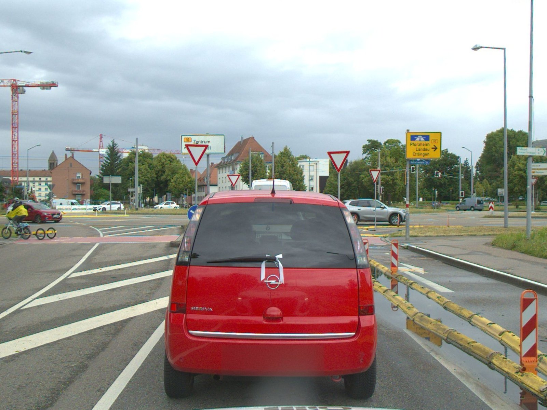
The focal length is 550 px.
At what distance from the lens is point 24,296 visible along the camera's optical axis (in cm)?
945

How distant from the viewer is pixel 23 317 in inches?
301

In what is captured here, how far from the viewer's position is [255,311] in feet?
12.7

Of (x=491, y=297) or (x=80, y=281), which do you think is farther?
(x=80, y=281)

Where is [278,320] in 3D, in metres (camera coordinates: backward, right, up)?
(-3.90, 0.03, -0.78)

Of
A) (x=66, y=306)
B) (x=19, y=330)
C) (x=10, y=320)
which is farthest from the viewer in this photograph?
(x=66, y=306)

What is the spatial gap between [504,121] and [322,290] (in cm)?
2961

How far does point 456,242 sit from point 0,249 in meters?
17.0

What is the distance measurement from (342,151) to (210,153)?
644cm

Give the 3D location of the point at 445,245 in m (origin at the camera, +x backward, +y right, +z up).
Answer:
(-19.24, 6.00, -1.35)

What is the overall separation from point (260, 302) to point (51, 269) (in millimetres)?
11020

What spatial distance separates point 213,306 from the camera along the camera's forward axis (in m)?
3.93

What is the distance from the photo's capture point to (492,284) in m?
10.9

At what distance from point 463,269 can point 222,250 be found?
11.0 meters

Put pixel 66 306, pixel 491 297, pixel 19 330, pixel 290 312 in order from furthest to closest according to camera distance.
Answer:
pixel 491 297 > pixel 66 306 > pixel 19 330 > pixel 290 312

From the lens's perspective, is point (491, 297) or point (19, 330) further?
point (491, 297)

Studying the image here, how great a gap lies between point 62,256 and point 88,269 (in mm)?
4115

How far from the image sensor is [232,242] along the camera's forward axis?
412cm

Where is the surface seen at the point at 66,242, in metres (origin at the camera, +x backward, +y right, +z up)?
(-23.25, -8.70, -1.51)

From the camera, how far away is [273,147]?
7407 cm

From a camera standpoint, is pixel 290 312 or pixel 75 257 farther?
pixel 75 257

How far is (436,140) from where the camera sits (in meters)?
23.3

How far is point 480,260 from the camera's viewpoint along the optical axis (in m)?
14.4
